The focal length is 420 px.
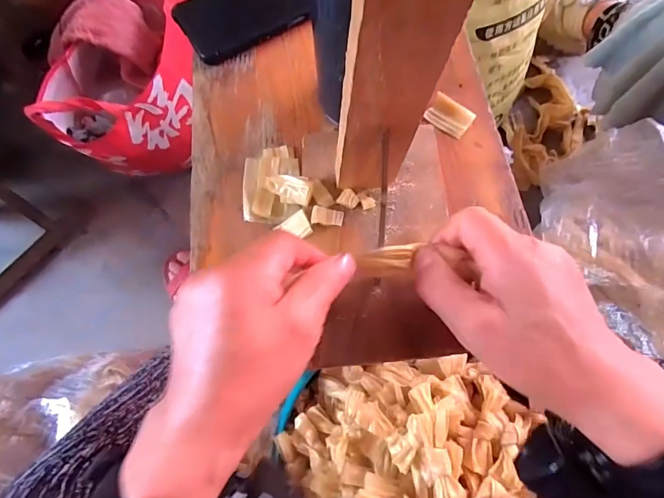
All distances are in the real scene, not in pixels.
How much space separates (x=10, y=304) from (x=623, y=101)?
3.636ft

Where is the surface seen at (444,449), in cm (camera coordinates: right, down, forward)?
(9.1, 16.2, 33.6)

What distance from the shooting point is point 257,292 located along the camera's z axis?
19.0cm

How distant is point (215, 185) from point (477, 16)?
47.0 centimetres

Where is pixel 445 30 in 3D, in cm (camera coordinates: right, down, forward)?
(4.2, -8.1, 15.5)

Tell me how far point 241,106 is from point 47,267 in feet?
2.150

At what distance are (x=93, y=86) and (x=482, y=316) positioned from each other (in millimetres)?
782

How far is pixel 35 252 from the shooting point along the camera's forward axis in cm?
77.6

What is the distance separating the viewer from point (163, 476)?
176 millimetres

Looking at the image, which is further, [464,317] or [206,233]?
[206,233]

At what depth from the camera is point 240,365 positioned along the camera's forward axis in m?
0.184

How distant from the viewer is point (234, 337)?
18.5 centimetres

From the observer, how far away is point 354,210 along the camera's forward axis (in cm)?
29.0

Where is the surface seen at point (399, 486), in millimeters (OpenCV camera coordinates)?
(57, 201, 351)

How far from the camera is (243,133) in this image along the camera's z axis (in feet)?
1.084

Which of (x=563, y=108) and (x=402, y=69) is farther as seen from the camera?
(x=563, y=108)

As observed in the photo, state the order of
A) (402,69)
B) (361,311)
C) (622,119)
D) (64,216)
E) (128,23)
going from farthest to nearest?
(64,216)
(622,119)
(128,23)
(361,311)
(402,69)

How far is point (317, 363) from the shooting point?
255 mm

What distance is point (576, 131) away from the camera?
2.609ft

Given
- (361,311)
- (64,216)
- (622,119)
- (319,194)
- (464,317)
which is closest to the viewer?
(464,317)

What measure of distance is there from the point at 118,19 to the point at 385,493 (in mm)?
661

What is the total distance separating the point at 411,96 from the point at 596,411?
0.166 metres

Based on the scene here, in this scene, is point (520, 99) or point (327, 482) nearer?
point (327, 482)
